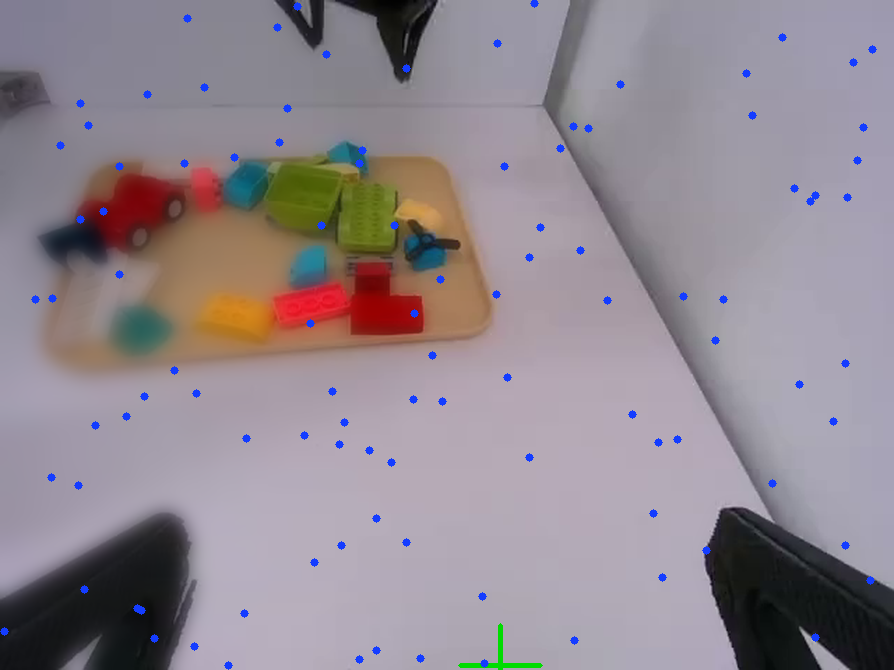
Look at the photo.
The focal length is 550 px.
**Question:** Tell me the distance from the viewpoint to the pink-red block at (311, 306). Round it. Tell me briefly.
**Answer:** 0.49 metres, roughly.

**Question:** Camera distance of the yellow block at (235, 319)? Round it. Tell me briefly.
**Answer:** Approximately 0.46 metres.

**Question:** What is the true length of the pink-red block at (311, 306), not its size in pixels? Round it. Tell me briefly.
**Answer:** About 0.07 metres.

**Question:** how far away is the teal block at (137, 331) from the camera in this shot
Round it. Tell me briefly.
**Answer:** Roughly 0.45 metres.

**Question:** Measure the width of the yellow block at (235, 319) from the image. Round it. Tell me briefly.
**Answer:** roughly 0.04 metres

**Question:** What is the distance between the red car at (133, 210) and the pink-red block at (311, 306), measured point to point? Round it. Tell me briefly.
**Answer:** 0.20 metres

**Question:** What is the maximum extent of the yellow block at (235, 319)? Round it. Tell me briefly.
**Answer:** Roughly 0.06 metres at its longest.

